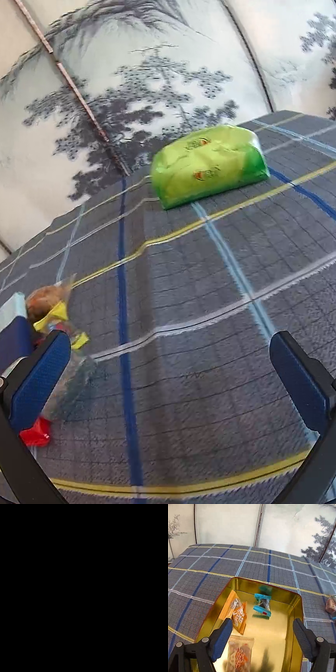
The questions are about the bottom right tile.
The plaid-clothed desk at 199,580 appears at a camera distance of 11.6 inches.
In this image, the depth of the gold rectangular metal tin at 297,613 is roughly 8.2 inches.
Point 249,551 has a depth from the camera of 18.3 inches.
Seen from the camera, point 235,536 lies at a depth of 24.7 inches.
The depth of point 242,516 is 20.4 inches.
The z-distance from the camera to point 302,542 is 22.2 inches.
